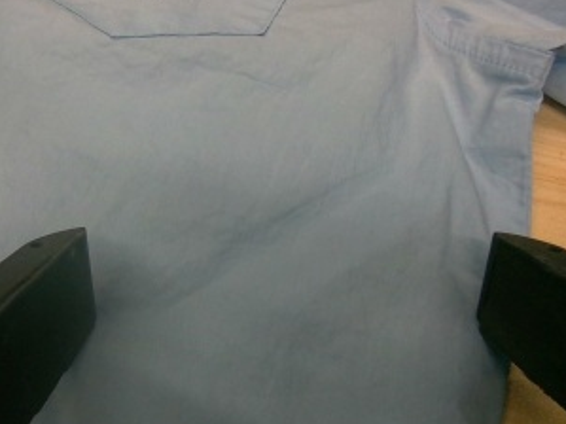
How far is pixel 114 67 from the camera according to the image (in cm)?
13.0

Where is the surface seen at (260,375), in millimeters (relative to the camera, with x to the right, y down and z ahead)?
(-5, 36, 90)

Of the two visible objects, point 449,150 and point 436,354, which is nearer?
point 436,354

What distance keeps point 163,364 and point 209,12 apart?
11.9 centimetres

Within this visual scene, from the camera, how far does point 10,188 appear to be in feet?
0.347

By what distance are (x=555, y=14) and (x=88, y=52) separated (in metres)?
0.167

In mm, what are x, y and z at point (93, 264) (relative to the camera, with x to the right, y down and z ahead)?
(-47, 13, 97)

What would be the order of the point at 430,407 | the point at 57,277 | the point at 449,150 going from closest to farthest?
the point at 57,277 → the point at 430,407 → the point at 449,150

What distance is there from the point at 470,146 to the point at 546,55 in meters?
0.033

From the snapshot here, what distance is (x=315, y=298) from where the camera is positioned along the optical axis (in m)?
0.101

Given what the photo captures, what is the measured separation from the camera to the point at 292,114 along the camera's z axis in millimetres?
127

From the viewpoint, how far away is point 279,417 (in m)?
0.086

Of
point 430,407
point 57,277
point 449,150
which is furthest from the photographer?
point 449,150

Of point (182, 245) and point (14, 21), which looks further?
point (14, 21)

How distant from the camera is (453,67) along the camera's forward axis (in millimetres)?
141

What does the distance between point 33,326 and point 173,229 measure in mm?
48

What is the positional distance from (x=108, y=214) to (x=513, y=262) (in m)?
0.092

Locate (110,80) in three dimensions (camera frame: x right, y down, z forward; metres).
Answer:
(-0.055, -0.042, 0.127)

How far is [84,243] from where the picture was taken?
75 mm

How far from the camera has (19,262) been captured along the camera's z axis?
0.063 metres

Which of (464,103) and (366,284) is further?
(464,103)

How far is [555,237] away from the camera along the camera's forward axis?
0.115 metres

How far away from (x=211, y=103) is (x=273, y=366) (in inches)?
3.11
